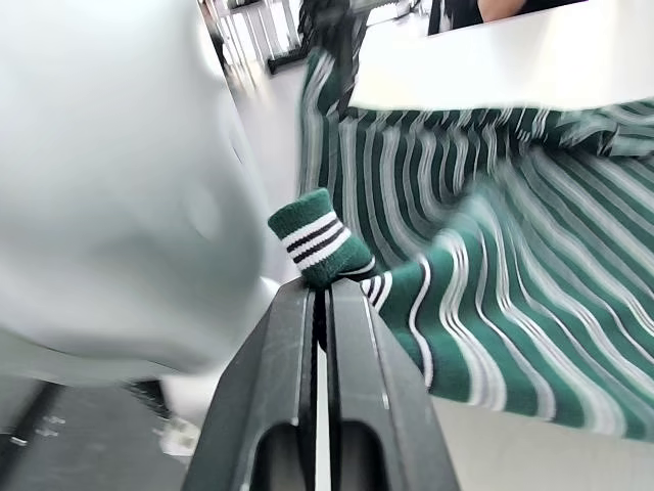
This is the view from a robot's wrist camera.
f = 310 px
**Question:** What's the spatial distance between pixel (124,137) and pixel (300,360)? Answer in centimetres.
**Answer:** 9.2 centimetres.

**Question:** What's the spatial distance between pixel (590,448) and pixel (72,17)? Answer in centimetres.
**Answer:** 25.0 centimetres.

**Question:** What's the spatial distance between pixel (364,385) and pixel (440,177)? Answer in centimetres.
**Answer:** 25.3 centimetres.

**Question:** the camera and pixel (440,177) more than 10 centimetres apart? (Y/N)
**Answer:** Y.

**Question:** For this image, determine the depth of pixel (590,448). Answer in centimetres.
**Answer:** 13.5 centimetres.

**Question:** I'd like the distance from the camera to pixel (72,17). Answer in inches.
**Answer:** 3.5 inches.

